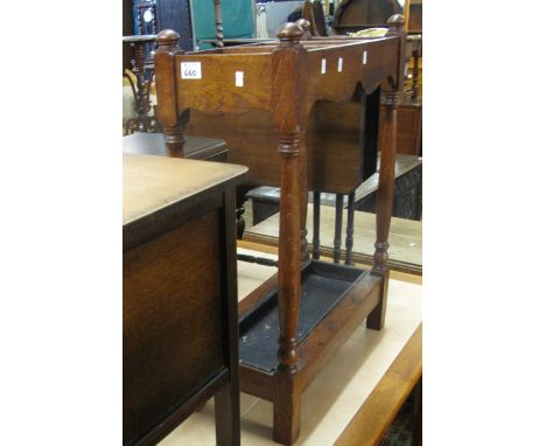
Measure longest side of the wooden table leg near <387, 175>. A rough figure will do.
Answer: 0.7 m.
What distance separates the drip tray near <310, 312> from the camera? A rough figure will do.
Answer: 2.1 m.
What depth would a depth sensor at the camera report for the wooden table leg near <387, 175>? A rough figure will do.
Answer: 2.1 m.
